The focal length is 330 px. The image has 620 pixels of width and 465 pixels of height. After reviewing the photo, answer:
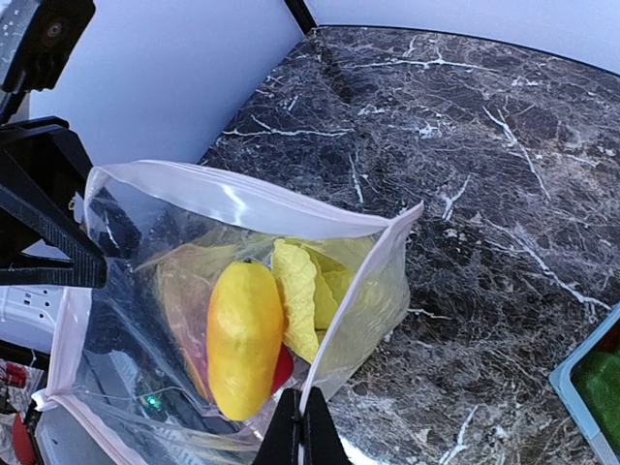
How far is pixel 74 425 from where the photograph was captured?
49.1 cm

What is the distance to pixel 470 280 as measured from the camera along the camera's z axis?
0.32 metres

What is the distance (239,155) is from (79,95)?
0.32 m

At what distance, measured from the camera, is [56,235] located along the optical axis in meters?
0.11

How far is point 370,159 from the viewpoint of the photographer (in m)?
0.45

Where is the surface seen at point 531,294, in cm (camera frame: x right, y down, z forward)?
(24.0, 6.4, 28.5)

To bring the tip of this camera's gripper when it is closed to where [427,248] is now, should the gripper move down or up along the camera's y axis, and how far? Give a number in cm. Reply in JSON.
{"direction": "up", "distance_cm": 3.4}

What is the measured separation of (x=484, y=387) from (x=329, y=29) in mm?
735

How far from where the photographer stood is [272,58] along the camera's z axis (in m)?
0.70

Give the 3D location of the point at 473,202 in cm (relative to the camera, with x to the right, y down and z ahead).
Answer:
(20.4, -3.6, 35.7)

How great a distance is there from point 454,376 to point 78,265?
32.9 cm

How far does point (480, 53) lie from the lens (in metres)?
0.44

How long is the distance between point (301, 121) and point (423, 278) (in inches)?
13.41

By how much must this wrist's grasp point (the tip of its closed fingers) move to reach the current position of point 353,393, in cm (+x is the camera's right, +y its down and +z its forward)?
(5.6, 12.1, 23.3)

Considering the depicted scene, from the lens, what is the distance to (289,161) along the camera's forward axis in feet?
1.70

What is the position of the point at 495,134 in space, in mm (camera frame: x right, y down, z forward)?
(259, -132, 378)

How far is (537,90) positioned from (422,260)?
1.042 feet

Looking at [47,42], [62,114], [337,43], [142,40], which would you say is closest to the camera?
[47,42]

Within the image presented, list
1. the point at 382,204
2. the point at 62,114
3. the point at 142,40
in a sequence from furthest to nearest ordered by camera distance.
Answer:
1. the point at 142,40
2. the point at 62,114
3. the point at 382,204

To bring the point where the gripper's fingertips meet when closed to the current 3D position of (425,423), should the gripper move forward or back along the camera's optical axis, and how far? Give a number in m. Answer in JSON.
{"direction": "forward", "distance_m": 0.187}

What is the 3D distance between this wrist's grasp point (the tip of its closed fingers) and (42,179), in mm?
172

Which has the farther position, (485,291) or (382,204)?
(382,204)

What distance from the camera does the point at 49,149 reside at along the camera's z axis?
0.14 metres

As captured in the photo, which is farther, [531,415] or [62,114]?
[62,114]

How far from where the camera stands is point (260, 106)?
625mm

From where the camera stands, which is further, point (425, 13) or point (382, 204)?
point (425, 13)

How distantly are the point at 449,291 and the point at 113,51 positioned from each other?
64.1cm
